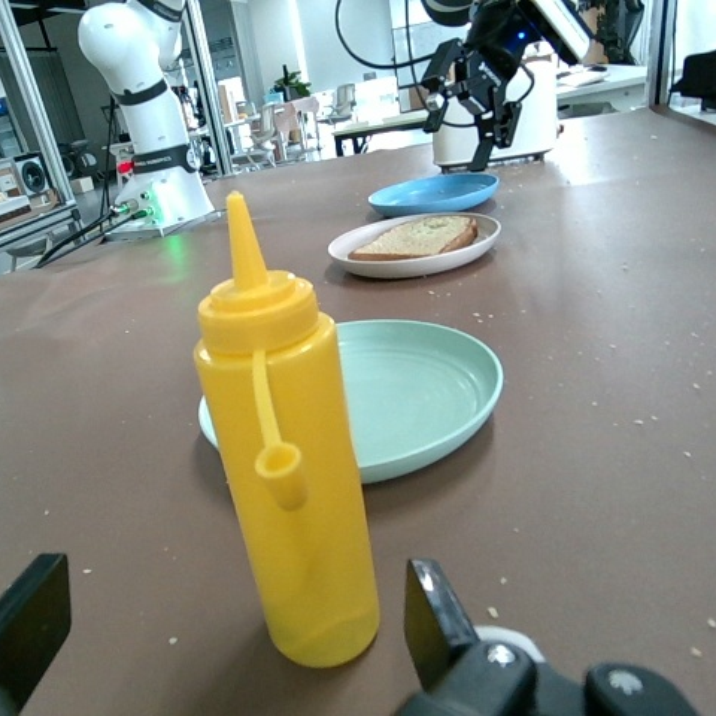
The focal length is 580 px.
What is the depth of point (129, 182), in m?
1.140
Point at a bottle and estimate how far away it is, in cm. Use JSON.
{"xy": [266, 351], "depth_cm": 17.3}
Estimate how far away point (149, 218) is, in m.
1.132
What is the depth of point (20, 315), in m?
0.785
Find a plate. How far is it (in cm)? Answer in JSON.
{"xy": [421, 381], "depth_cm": 40.3}
